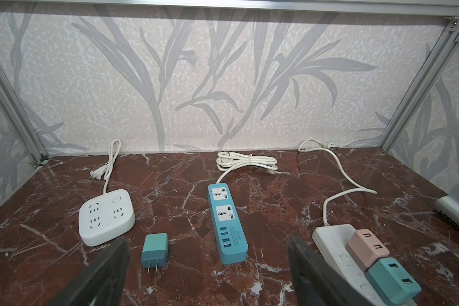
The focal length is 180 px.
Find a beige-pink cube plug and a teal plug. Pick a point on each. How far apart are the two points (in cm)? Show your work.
Beige-pink cube plug: at (365, 249), depth ≈ 28.0 cm
Teal plug: at (155, 250), depth ≈ 31.2 cm
Difference in the image plane ≈ 34.1 cm
Depth difference = 31.2 − 28.0 = 3.2 cm
Distance = √(difference in the image plane² + depth difference²) = √(34.1² + 3.2²) = 34.2 cm
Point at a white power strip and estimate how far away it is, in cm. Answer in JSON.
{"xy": [332, 236], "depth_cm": 33.5}
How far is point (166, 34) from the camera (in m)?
0.458
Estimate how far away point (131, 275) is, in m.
0.305
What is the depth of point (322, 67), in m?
0.528
